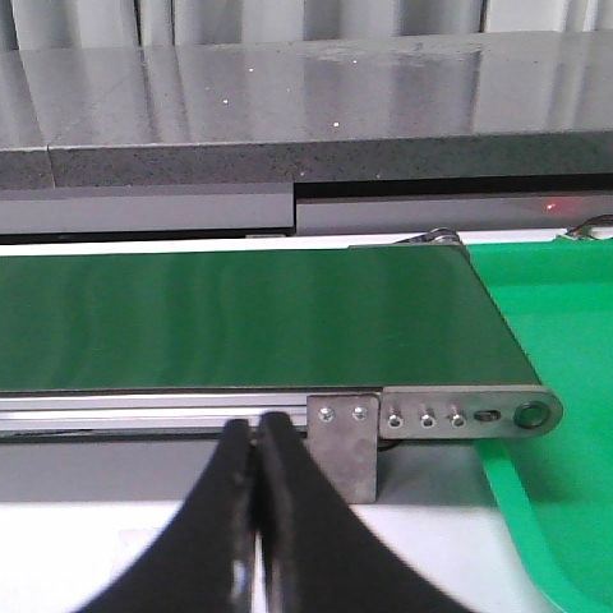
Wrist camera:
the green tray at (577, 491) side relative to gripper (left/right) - Right
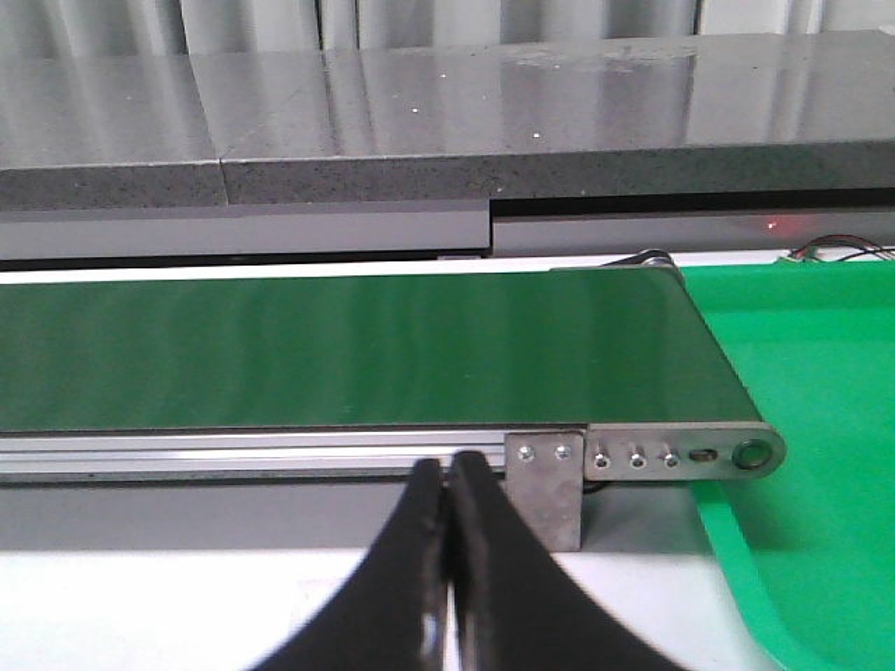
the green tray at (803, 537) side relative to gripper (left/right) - Right
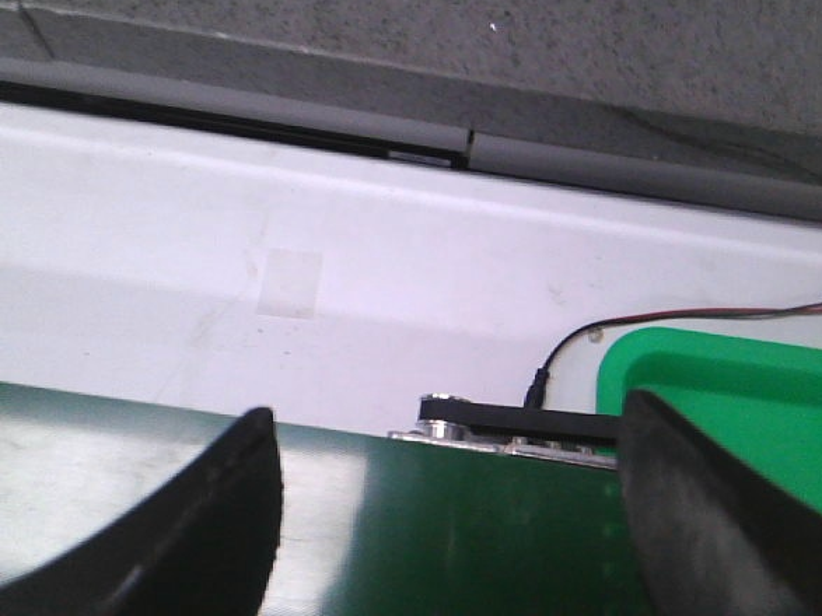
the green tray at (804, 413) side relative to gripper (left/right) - Right
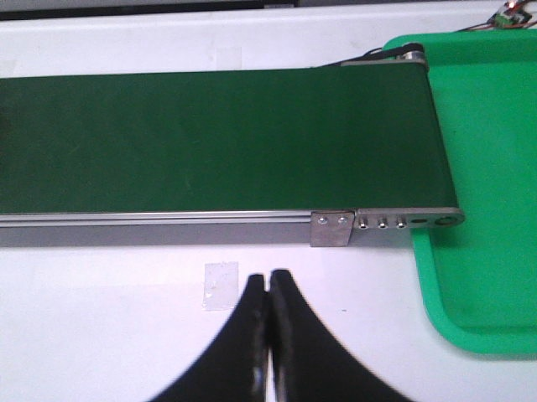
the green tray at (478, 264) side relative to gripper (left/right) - Right
